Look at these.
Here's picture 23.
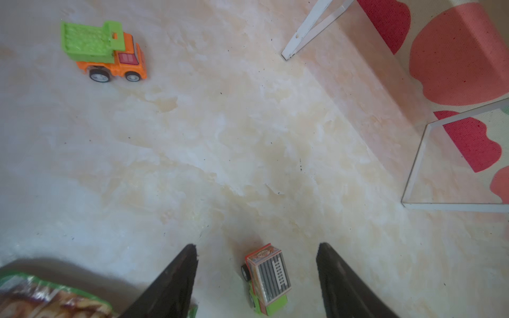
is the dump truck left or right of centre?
left
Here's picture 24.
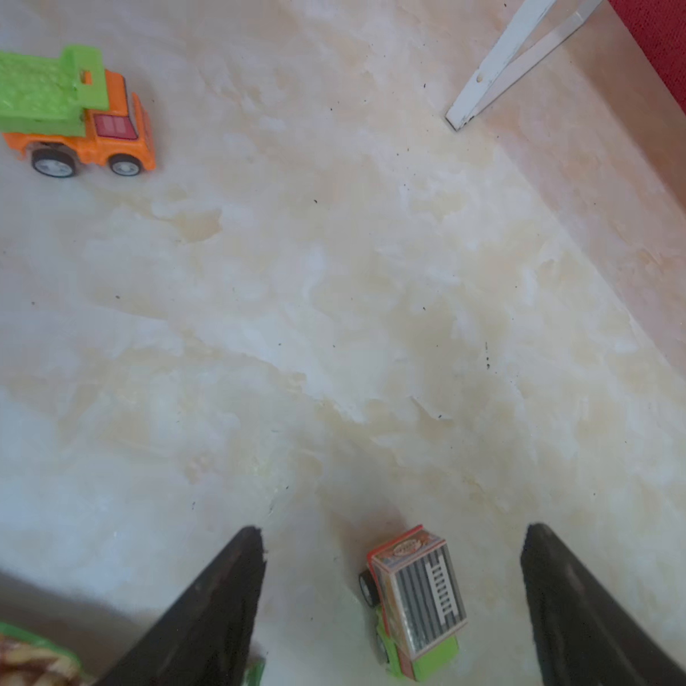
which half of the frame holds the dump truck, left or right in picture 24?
left
